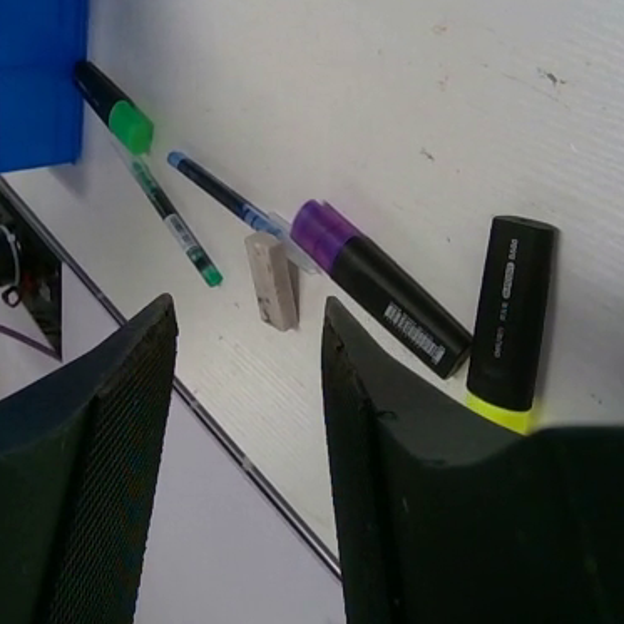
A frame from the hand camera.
Okay, and how long is the yellow-ended marker at (509, 317)? Use centimetres. Roughly is fine. Don't use digits.
=> eight centimetres
Would you say the yellow-ended marker at (509, 317) or the green-ended marker at (112, 114) is farther from the camera?
=> the green-ended marker
Would a 6 centimetres slot accommodate the yellow-ended marker at (509, 317) widthwise? Answer yes or no.
=> yes
So how far away from us is the purple-ended marker at (377, 285) in this picture? Use centimetres. Roughly is fine. Don't use digits.
=> thirty centimetres
